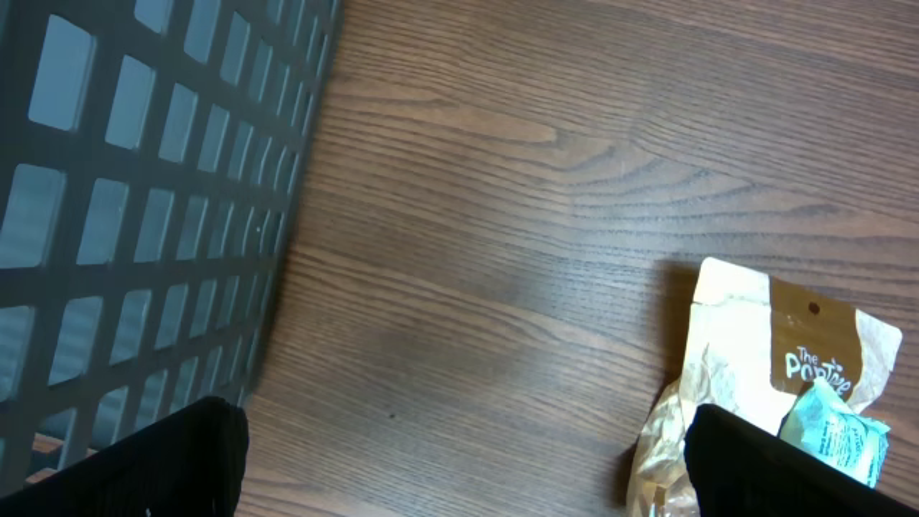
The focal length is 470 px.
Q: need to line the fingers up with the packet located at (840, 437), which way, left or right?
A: I'm going with right.
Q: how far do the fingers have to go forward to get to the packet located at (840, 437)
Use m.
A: 0.102 m ahead.
